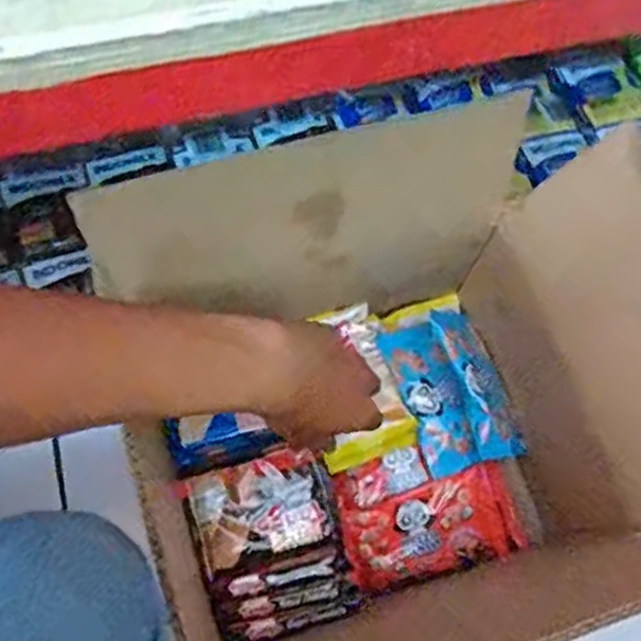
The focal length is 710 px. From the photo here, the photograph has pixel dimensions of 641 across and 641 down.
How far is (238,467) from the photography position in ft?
2.142

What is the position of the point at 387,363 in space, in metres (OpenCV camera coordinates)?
(0.066, 0.043, 0.700)

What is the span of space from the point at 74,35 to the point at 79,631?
27.3cm

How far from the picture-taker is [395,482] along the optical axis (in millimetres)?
682

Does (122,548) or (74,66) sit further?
(122,548)

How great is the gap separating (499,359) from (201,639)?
1.289ft

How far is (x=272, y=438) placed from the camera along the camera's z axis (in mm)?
656

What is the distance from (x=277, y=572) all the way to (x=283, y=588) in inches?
0.60

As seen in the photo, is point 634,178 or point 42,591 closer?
point 42,591

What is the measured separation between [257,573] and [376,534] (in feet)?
0.382

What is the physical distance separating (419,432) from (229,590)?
226 mm

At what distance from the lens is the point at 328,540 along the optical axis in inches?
25.10

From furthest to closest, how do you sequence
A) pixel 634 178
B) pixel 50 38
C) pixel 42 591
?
1. pixel 634 178
2. pixel 42 591
3. pixel 50 38

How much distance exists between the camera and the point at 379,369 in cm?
69.2

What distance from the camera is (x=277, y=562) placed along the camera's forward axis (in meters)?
0.629

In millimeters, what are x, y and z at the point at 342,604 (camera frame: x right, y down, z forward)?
(19, 244, 610)

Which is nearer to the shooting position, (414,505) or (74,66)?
(74,66)

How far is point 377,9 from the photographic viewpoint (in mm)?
324

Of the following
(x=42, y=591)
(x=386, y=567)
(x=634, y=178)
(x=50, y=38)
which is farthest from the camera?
(x=386, y=567)

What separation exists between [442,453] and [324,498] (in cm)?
12.3

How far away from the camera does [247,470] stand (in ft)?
2.142

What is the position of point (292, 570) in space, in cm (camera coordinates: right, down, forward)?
(-2.4, 21.9, 62.3)

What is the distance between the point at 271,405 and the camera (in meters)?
0.380
